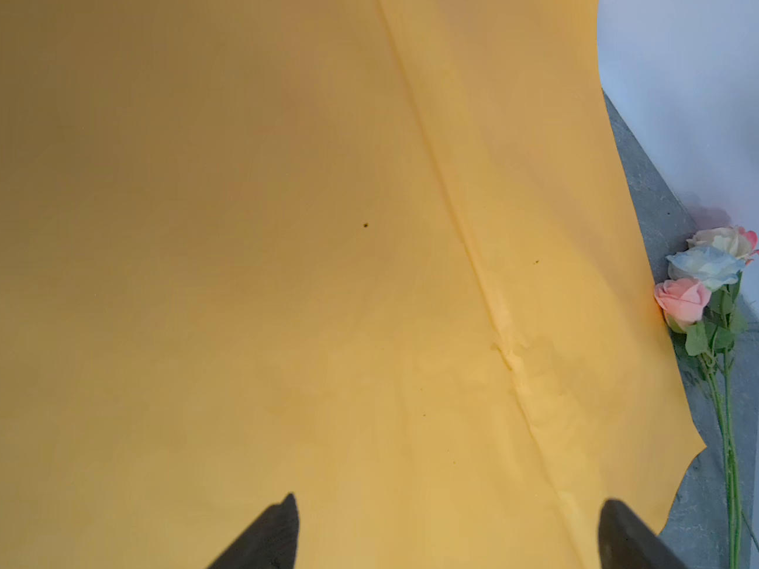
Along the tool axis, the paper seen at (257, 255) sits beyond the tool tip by 14.7 cm.
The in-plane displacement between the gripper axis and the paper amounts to 9.7 cm left and 1.1 cm up.
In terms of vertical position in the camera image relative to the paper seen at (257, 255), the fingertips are further down.
